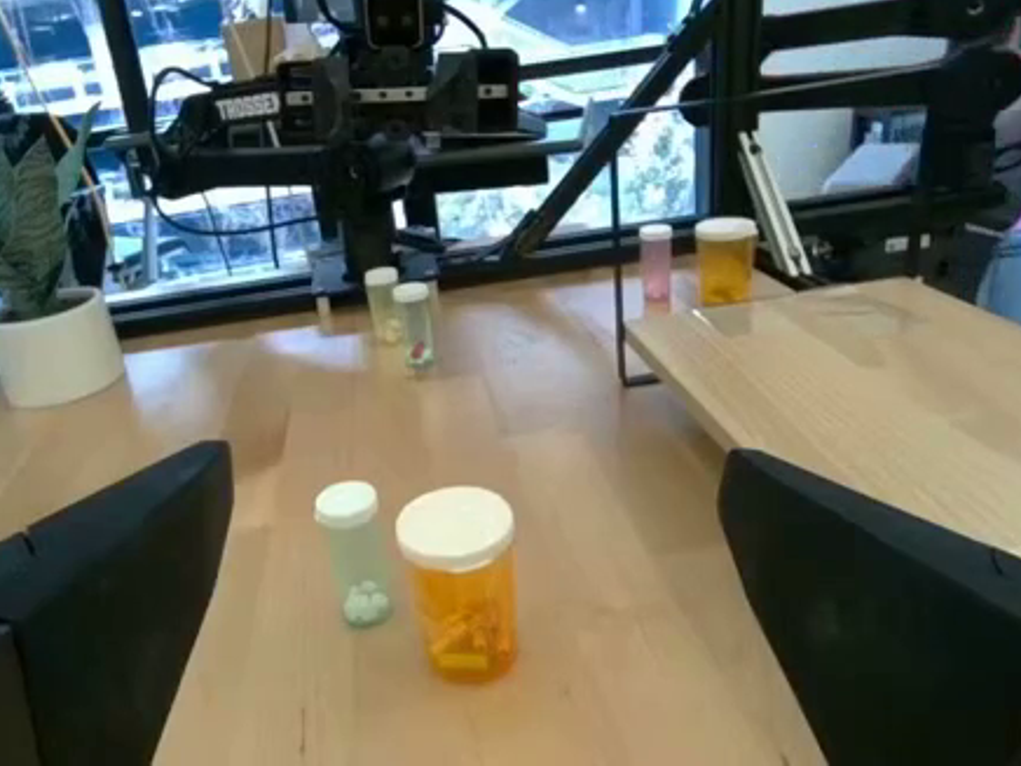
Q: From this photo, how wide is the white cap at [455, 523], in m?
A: 0.045 meters
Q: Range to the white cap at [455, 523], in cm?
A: 29.5 centimeters
